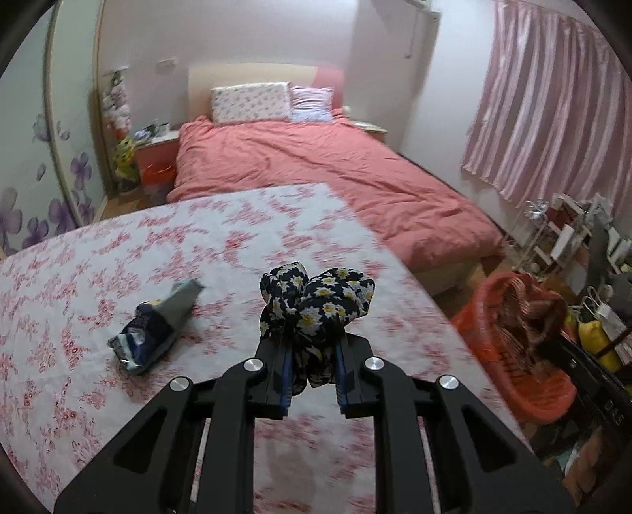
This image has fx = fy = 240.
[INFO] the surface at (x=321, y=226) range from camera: 0.35 meters
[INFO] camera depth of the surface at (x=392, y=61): 2.04 meters
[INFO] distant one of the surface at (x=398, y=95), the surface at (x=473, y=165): the surface at (x=398, y=95)
